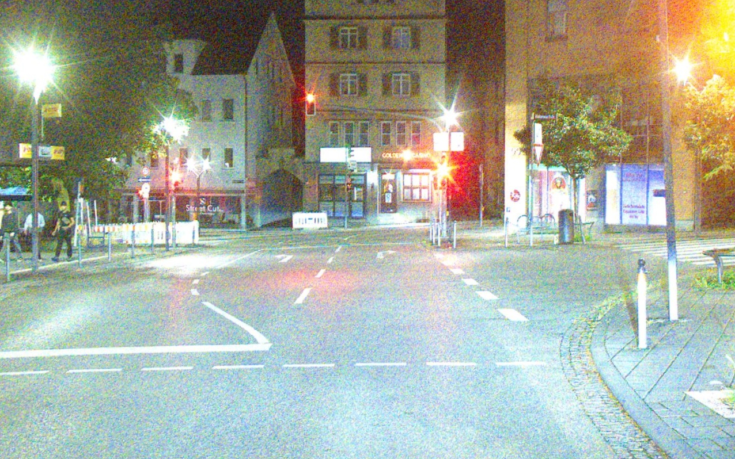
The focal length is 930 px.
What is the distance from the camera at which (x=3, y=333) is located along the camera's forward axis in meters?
12.5

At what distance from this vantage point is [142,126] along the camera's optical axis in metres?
33.1

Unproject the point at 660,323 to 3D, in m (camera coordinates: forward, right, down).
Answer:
(11.33, 3.60, 1.10)

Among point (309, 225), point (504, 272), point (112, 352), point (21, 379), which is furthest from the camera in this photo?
point (309, 225)

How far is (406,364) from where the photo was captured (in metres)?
9.34

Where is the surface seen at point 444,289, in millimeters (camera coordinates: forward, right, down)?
(17346, 1438, 1069)

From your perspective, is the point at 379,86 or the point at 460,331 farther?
the point at 379,86

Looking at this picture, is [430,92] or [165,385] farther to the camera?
[430,92]

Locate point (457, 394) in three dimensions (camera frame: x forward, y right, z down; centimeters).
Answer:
(774, 74, 131)

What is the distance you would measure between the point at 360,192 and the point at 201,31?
1594 cm

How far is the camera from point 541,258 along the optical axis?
24.5 m

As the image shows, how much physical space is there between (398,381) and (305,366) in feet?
4.06

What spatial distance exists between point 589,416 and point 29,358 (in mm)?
6266

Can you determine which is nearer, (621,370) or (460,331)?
(621,370)

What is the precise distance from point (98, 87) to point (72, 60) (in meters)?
1.69

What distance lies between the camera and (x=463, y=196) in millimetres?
77545

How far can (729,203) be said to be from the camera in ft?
127

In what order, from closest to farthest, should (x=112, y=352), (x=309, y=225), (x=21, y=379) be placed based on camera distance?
1. (x=21, y=379)
2. (x=112, y=352)
3. (x=309, y=225)

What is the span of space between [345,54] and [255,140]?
819 cm

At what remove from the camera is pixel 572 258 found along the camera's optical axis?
2364 cm

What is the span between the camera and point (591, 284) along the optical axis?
16929 mm

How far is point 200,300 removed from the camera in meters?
16.3

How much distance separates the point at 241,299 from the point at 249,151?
46.3 meters
